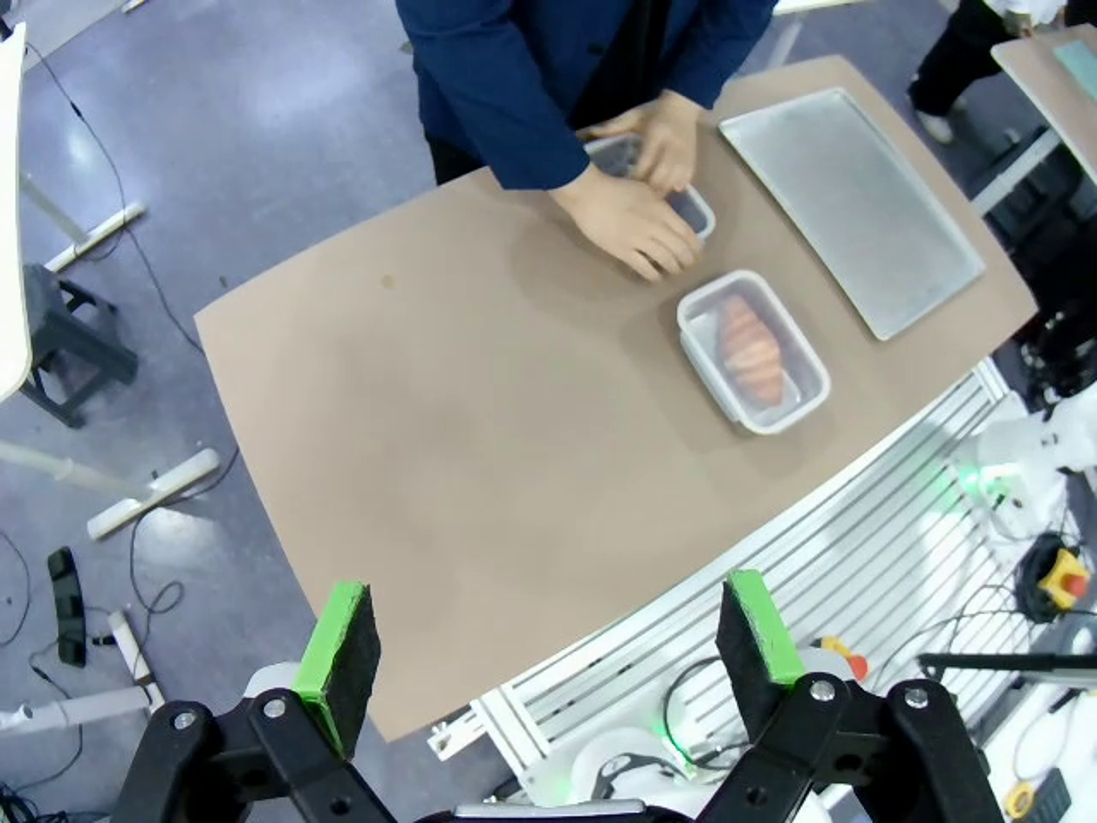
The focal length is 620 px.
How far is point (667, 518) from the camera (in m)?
0.703
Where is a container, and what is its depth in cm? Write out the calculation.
Location: (751, 350)
Edges: (703, 285), (796, 423)
Apparent size = √((796 - 703)² + (423 - 285)²) = 166 px
Actual size ≈ 19.9 cm
Depth = focal length × actual size / apparent size = 620 × 19.9 / 166 = 74.3 cm
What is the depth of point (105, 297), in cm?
169.0
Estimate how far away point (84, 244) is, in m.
1.666
